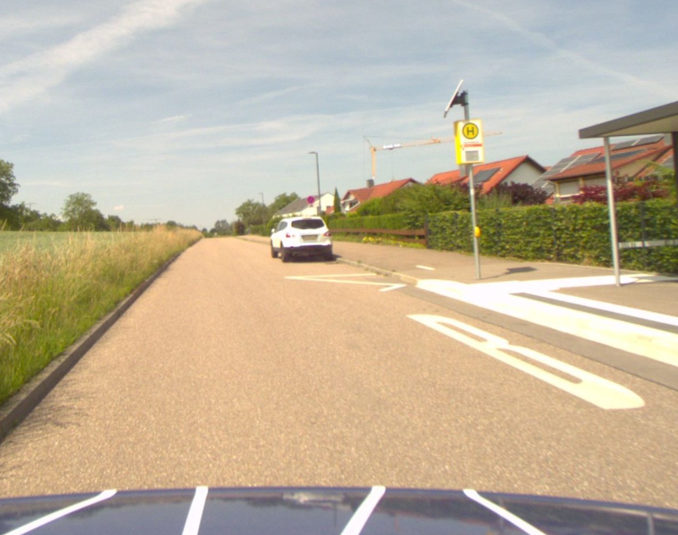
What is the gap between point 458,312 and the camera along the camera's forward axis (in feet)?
31.5

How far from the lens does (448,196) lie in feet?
73.1

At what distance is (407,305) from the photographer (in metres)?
10.3

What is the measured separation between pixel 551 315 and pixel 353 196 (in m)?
60.8

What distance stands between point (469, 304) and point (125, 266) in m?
7.07

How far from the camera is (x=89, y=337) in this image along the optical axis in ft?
21.7

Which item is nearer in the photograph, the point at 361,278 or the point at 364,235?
the point at 361,278

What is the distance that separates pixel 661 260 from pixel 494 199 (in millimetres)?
9857

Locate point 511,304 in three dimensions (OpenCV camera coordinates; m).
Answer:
(2.54, 0.55, 9.36)

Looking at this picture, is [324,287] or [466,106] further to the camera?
[324,287]

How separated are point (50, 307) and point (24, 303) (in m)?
0.56

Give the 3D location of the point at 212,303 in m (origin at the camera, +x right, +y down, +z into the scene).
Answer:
(-2.62, 0.75, 10.37)

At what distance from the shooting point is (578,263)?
13988mm

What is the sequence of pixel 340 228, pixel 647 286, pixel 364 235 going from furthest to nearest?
pixel 340 228 > pixel 364 235 > pixel 647 286

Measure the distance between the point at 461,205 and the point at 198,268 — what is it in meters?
10.4

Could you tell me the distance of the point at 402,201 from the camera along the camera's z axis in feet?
76.5

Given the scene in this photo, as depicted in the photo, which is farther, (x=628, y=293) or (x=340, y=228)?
(x=340, y=228)

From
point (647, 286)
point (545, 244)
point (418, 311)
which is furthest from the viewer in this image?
point (545, 244)

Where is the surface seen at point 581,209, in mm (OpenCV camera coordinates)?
(5551, -1481, 14629)

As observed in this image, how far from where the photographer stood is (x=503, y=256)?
53.3ft

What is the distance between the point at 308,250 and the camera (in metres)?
18.5

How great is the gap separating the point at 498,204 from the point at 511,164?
96.8ft

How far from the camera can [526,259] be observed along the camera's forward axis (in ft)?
49.7
